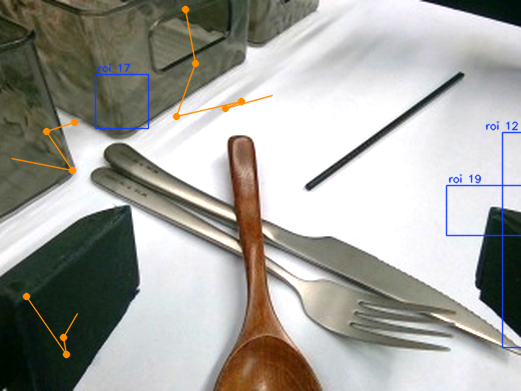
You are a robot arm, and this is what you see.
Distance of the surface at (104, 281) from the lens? The surface at (104, 281) is at a depth of 2.9 inches.
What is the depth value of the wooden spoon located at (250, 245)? The distance from the camera to the wooden spoon located at (250, 245) comes out to 6.6 inches.
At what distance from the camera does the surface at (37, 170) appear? The range from the camera to the surface at (37, 170) is 7.2 inches.
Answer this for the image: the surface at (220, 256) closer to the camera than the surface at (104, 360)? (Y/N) N
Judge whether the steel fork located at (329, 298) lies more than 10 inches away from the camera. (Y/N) N
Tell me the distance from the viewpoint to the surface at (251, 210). Along the camera's viewing axis, the surface at (251, 210) is 7.1 inches out.
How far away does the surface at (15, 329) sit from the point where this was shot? In this image, the depth of the surface at (15, 329) is roughly 2.1 inches.
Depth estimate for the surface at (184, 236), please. The estimated depth of the surface at (184, 236) from the camera is 7.2 inches.
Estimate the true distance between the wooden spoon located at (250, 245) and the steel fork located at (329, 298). Measured point to point, the wooden spoon located at (250, 245) and the steel fork located at (329, 298) are 1.8 inches apart.
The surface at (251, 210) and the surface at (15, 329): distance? The segment joining the surface at (251, 210) and the surface at (15, 329) has a length of 5.1 inches.
